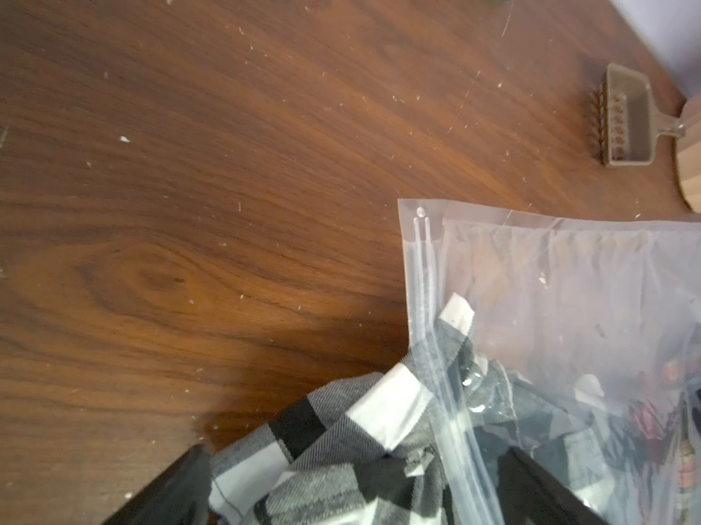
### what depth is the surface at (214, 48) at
15.7cm

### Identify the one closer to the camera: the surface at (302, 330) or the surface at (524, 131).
The surface at (302, 330)

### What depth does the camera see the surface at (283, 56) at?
17.4cm

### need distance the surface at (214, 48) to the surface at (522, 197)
25.6cm

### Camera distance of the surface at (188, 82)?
15.2cm

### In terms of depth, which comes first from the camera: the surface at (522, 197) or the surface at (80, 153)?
The surface at (80, 153)

